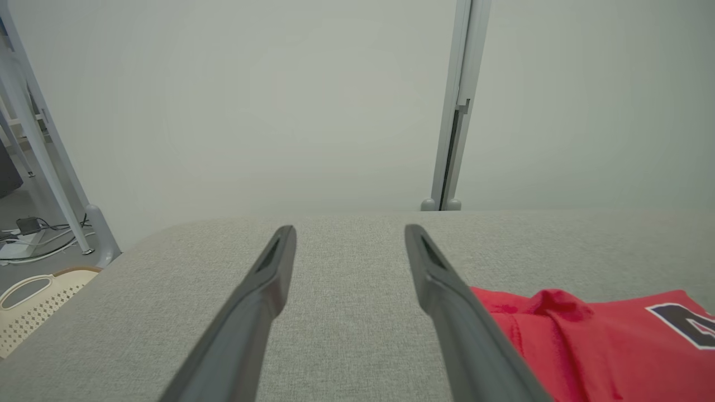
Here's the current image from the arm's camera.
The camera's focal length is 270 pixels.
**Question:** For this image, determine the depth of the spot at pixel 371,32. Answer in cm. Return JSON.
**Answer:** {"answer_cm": 58.4}

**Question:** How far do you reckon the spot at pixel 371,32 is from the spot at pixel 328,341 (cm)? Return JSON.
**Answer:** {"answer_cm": 61.7}

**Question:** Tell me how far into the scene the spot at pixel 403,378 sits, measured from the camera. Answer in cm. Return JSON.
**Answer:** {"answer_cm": 19.8}

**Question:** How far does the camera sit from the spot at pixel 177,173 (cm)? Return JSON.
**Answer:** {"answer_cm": 71.6}

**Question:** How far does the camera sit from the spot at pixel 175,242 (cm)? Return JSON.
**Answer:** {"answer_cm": 38.6}

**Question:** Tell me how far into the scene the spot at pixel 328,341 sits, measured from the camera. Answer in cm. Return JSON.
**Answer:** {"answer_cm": 22.6}

